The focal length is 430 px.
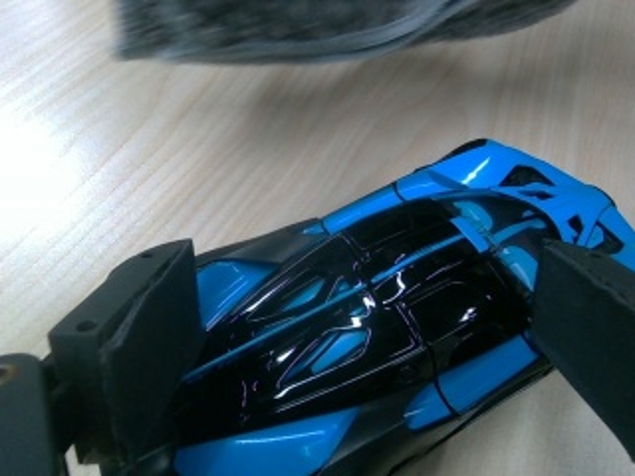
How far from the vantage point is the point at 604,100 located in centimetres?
19.3

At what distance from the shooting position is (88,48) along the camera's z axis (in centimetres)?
21.8

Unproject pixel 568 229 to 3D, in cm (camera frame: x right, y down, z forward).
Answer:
(6.3, -0.2, 10.6)

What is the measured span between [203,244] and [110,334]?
0.276 ft

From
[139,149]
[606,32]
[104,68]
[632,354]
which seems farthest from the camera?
[606,32]

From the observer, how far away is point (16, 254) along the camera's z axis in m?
0.145

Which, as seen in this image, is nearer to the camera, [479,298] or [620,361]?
[620,361]

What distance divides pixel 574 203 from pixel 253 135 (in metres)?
0.120

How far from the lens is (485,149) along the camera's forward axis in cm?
13.5

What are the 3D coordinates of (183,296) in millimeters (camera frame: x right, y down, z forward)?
(-25, 11, 81)

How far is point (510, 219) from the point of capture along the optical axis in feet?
0.369

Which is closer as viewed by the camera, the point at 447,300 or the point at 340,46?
the point at 447,300

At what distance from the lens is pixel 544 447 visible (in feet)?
0.354

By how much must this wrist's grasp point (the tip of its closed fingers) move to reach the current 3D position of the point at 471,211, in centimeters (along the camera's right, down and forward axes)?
(3.1, -1.5, 0.6)

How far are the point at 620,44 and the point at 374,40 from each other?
0.165 m

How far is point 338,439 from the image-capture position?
87 mm

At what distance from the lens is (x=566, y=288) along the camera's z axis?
3.05 inches

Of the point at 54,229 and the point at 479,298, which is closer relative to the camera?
the point at 479,298

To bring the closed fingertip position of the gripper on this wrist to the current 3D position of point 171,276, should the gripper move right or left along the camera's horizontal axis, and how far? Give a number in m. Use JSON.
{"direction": "left", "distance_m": 0.037}

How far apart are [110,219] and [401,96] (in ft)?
0.434

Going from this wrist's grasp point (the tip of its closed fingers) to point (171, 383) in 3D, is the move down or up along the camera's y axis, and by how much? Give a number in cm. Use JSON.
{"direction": "down", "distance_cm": 1.8}

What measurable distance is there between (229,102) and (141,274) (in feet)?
0.445

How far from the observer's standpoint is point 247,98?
0.637ft

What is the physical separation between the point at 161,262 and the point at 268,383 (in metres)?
0.034

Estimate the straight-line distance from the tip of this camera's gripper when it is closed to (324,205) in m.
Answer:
0.048

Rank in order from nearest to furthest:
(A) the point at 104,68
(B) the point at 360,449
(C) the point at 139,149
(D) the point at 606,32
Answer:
1. (B) the point at 360,449
2. (C) the point at 139,149
3. (A) the point at 104,68
4. (D) the point at 606,32

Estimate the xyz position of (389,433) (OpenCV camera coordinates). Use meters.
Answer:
(0.015, 0.041, 0.089)
